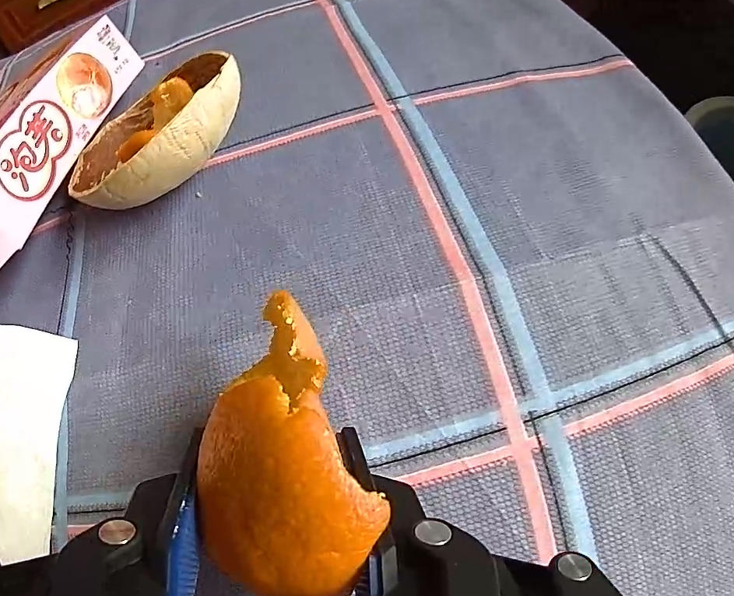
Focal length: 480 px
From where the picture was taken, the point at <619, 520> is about 12 cm away.
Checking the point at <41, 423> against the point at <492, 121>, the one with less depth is the point at <41, 423>.
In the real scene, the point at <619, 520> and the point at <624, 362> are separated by 5 cm, point to point.
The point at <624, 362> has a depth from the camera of 14 cm.
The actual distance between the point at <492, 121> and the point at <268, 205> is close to 11 cm.
